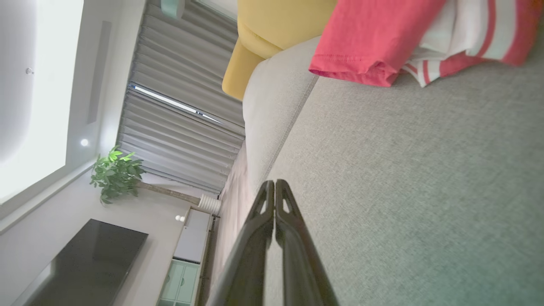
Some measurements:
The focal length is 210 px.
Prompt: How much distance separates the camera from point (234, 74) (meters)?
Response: Around 2.54 m.

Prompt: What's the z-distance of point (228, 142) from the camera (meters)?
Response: Around 3.83 m.

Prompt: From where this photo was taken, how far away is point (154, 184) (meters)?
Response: Around 3.38 m.

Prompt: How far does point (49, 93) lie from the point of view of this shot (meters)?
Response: Around 2.28 m.

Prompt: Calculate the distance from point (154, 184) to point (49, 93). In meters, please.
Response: Around 1.70 m.

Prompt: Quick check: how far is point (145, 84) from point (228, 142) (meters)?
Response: Around 1.58 m.

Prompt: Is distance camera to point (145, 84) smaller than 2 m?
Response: No.

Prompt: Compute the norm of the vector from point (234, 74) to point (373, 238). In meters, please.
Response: Around 2.73 m.

